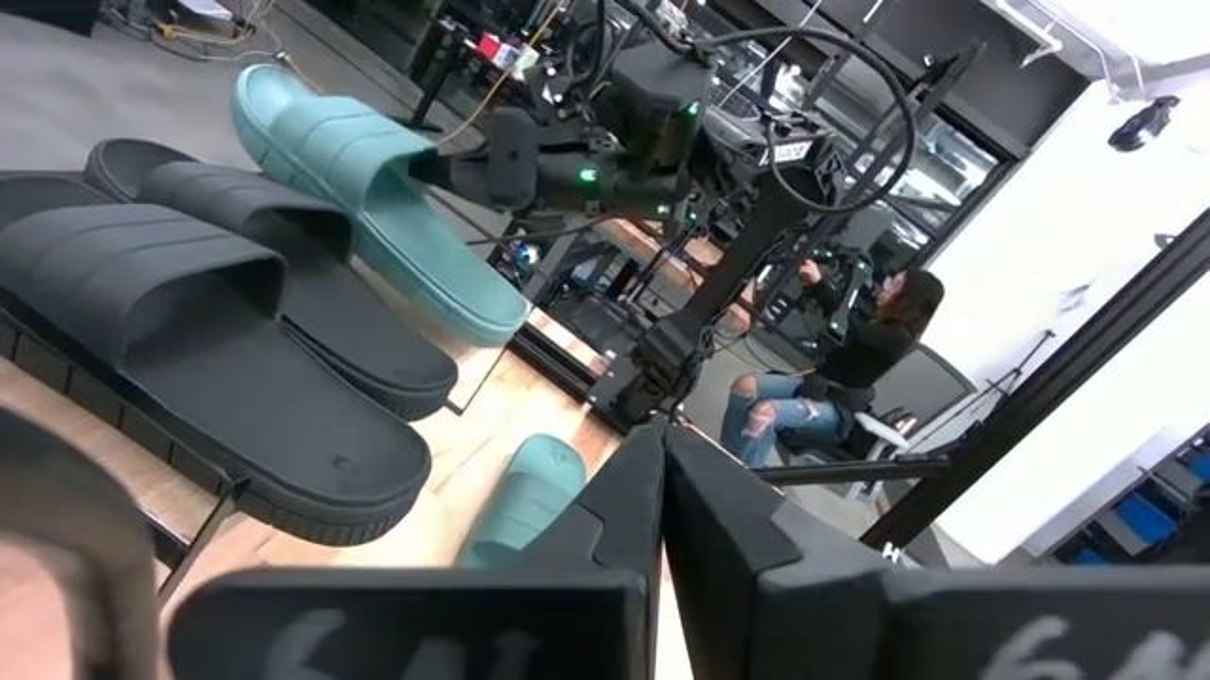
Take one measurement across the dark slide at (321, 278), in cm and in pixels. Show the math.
Real size ~ 24.0 cm
Opposite edges: (139, 140), (454, 380)
Apparent size = sqrt((454 - 139)**2 + (380 - 140)**2) = 396 px
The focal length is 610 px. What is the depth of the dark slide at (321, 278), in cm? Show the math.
Distance = focal length * real size / apparent size = 610 * 24.0 / 396 = 37.0 cm
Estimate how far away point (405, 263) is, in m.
0.442
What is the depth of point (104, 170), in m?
0.329
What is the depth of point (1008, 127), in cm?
423.4
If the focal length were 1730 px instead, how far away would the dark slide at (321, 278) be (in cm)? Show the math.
Distance = focal length * real size / apparent size = 1730 * 24.0 / 396 = 104.8 cm
